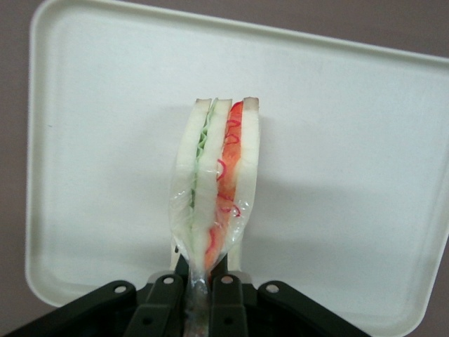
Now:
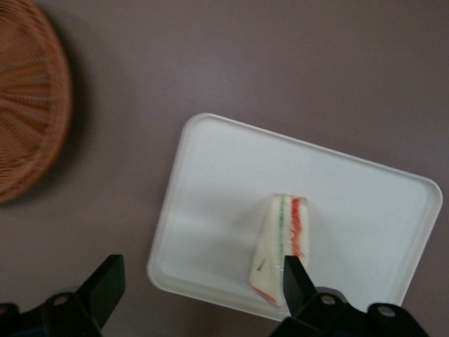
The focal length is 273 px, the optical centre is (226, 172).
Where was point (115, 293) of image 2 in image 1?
on the gripper
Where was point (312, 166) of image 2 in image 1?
[265, 70]
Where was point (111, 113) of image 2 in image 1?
out of view
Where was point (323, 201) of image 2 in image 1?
[293, 127]
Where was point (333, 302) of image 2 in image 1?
on the gripper
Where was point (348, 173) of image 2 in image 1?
[326, 74]
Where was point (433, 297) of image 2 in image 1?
out of view
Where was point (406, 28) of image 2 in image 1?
out of view
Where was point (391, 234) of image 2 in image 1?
[408, 166]
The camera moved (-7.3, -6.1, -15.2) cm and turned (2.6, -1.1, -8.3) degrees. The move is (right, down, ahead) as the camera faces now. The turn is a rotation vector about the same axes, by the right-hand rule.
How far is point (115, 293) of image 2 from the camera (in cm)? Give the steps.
Match in image 1: it moves with the camera, so can't triangulate
Estimated depth ≈ 13.7 cm
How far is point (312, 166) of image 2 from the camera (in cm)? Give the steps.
Match in image 1: (265, 70)
Lens distortion: small
With the camera's turn undone = (265, 70) rotated by (-2.6, 1.1, 8.3) degrees = (283, 90)
Parallax in y = 90 - 166 = -76 px
Pixels from centre = 90 - 172 = -82 px
Depth = (focal length × move down - pixels from centre × move ahead) / parallax = (273 × (-6.1) - (-82) × (-15.2)) / (-76) = (-1665.3 - 1246.4) / (-76) = -2911.7 / (-76) = 38.3 cm
